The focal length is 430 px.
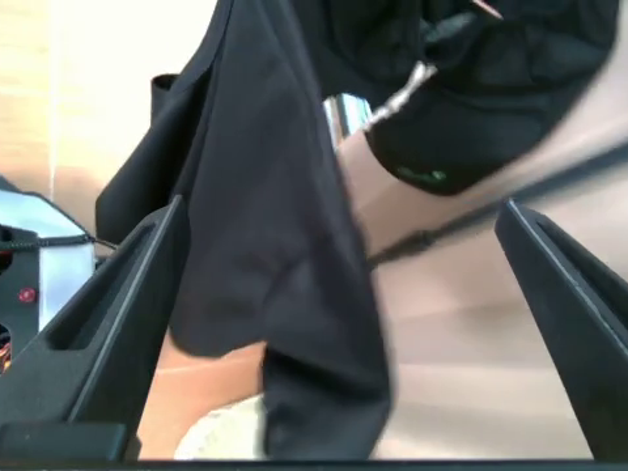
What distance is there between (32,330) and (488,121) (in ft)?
3.240

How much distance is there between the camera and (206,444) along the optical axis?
1082 millimetres

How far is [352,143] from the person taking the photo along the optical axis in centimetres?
116.8

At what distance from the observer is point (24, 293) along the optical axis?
2.954 ft

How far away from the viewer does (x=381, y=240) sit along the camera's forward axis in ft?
3.700

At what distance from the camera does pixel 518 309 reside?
719 millimetres

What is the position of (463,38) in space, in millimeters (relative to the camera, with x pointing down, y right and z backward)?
(-280, 212, -597)

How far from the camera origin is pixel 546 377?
26.90 inches

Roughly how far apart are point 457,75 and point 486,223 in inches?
10.58

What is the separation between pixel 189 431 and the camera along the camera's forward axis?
1.104 meters

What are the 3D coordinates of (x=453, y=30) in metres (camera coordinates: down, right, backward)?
(-0.287, 0.195, -0.590)

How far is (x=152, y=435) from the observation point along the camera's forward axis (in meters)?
1.070

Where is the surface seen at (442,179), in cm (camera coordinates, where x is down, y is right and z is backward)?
(-11.0, 25.2, -83.3)

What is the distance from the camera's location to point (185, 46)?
4.718ft
